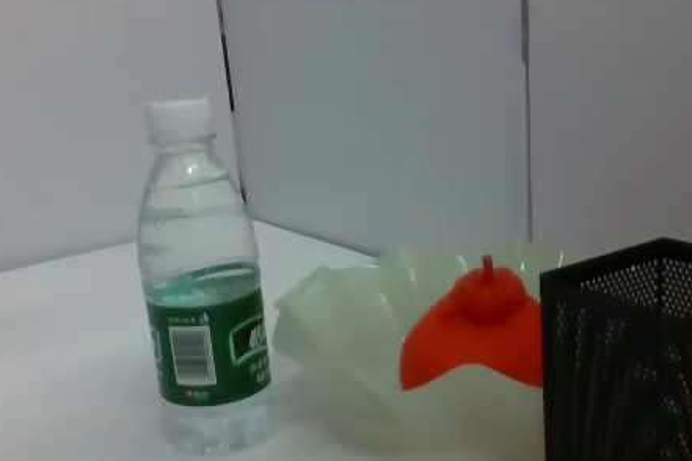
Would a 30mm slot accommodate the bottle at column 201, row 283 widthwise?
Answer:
No
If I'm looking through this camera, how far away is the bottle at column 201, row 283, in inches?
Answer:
~18.1in
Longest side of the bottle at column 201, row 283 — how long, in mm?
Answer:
~178mm
